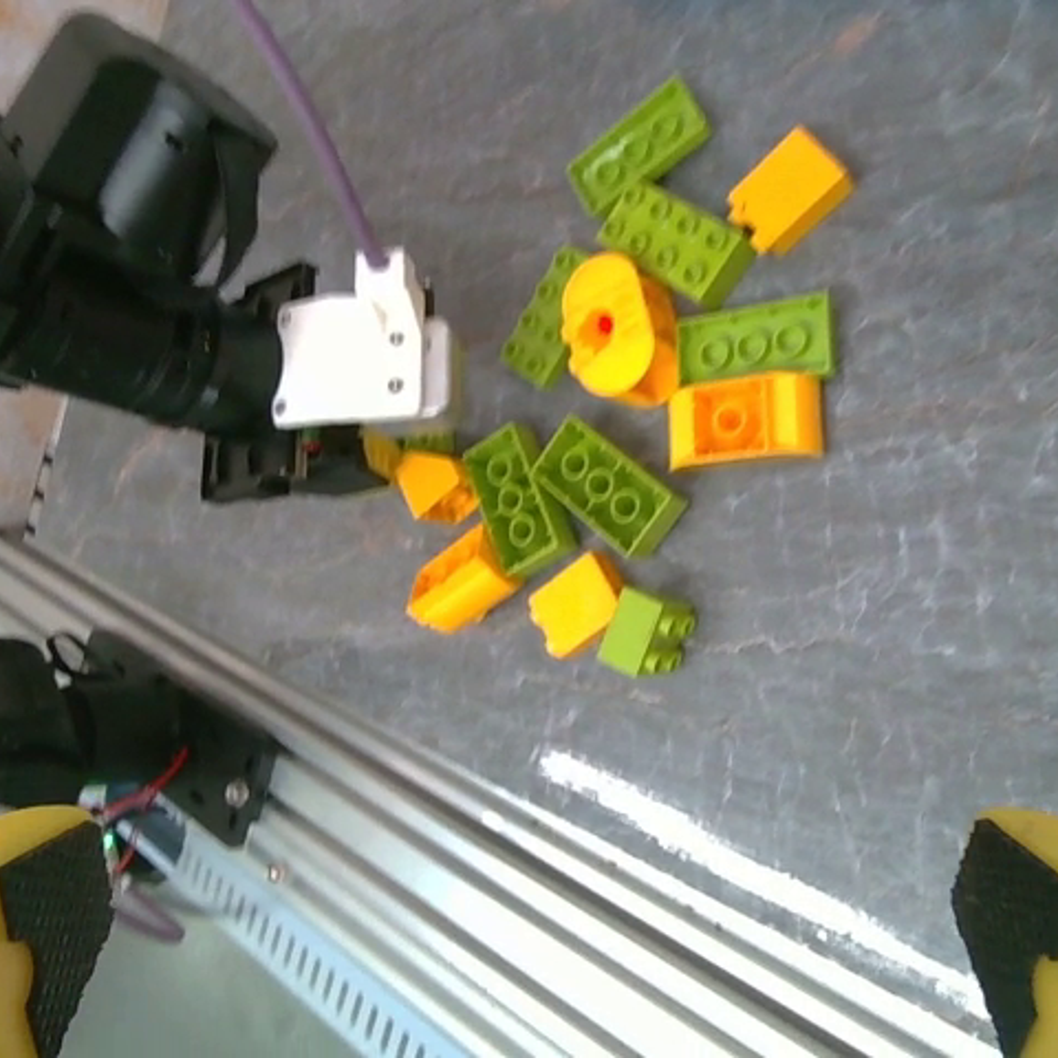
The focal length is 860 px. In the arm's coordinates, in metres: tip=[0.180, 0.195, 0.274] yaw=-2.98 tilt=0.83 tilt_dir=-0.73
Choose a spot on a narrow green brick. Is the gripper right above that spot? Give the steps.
Narrow green brick: pixel (677, 243)
Spot straight below the gripper: (947, 716)
Gap right in the image ≈ -0.088 m
Gap up in the image ≈ 0.196 m
Image right, in the arm's axes = (cos(yaw), sin(yaw)) = (cos(-2.98), sin(-2.98)) = (-0.987, -0.161)
Image up, in the arm's axes = (-sin(yaw), cos(yaw)) = (0.161, -0.987)
Move = gap right × image right + gap up × image up = -0.088 × (-0.987, -0.161) + 0.196 × (0.161, -0.987) = (0.118, -0.179) m
New position = tip + move = (0.180, 0.195) + (0.118, -0.179) = (0.298, 0.016) m
Distance to move = √(0.118² + (-0.179)²) = 0.214 m
Lined up (within 0.02 m)? 0.214 ≥ 0.02, so no
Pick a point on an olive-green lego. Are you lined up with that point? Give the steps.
Olive-green lego: pixel (774, 336)
Spot straight below the gripper: (947, 716)
Gap right in the image ≈ -0.051 m
Gap up in the image ≈ 0.148 m
Image right, in the arm's axes = (cos(yaw), sin(yaw)) = (cos(-2.98), sin(-2.98)) = (-0.987, -0.161)
Image up, in the arm's axes = (-sin(yaw), cos(yaw)) = (0.161, -0.987)
Move = gap right × image right + gap up × image up = -0.051 × (-0.987, -0.161) + 0.148 × (0.161, -0.987) = (0.074, -0.138) m
New position = tip + move = (0.180, 0.195) + (0.074, -0.138) = (0.254, 0.057) m
Distance to move = √(0.074² + (-0.138)²) = 0.157 m
Lined up (within 0.02 m)? 0.157 ≥ 0.02, so no
